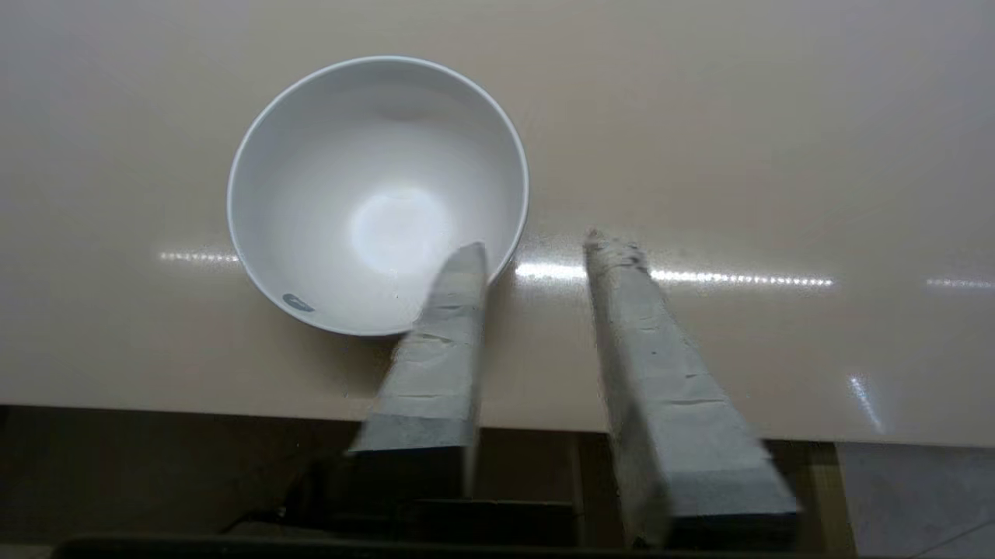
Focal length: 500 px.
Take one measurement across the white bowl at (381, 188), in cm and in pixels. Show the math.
True size ≈ 12.0 cm
Edge pixels: (245, 267), (506, 116)
Apparent size = √((506 - 245)² + (267 - 116)²) = 302 px
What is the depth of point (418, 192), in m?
0.26
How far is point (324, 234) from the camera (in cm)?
23.8
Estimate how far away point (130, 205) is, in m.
0.26
